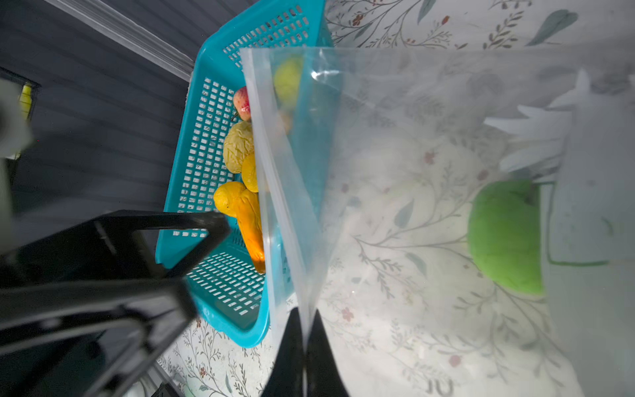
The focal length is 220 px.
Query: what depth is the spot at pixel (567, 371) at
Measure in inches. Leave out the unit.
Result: 6.0
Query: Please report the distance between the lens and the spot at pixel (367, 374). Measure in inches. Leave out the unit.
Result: 9.0
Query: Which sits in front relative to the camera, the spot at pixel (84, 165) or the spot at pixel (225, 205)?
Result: spot at pixel (225, 205)
